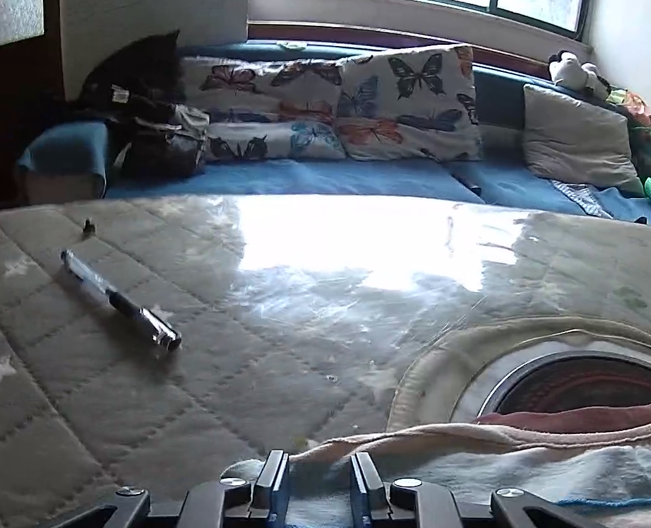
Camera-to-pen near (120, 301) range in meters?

0.251 m

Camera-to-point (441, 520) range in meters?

0.079 m

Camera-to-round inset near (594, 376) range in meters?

0.247 m

